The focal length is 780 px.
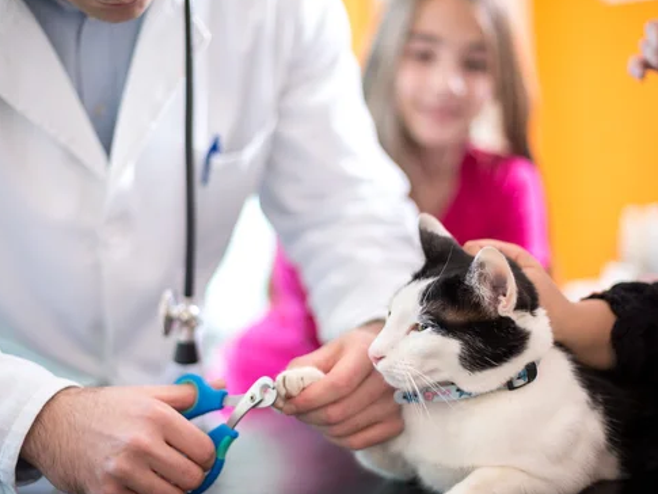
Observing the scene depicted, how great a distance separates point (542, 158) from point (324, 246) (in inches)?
81.9

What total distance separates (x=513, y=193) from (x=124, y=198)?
101cm

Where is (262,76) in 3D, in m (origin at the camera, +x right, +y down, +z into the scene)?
(-0.08, -0.21, 0.98)

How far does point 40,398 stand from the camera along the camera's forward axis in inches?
24.6

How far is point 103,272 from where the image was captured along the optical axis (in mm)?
869

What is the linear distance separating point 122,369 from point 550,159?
2.28 metres

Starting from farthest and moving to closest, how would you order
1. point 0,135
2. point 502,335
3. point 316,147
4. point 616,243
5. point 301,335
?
point 616,243 → point 301,335 → point 316,147 → point 0,135 → point 502,335

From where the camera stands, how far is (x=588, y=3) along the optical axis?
8.93ft

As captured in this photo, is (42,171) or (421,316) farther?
(42,171)

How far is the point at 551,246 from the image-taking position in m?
2.81

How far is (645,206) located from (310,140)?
76.9 inches

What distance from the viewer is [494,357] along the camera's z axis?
61cm

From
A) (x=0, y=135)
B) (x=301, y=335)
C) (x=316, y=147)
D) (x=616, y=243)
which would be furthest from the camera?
(x=616, y=243)

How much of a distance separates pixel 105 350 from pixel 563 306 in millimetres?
522

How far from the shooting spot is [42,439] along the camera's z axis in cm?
62

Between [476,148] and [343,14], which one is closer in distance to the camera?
[343,14]

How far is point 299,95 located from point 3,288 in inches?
17.1

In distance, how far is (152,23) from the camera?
867 mm

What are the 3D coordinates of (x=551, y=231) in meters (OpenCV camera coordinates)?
(0.81, -0.06, 2.85)

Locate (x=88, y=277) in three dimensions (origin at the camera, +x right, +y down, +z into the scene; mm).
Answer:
(-270, 34, 872)

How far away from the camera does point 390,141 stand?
1.65 metres

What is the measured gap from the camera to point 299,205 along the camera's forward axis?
1.02 m

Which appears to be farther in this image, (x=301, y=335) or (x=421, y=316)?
(x=301, y=335)
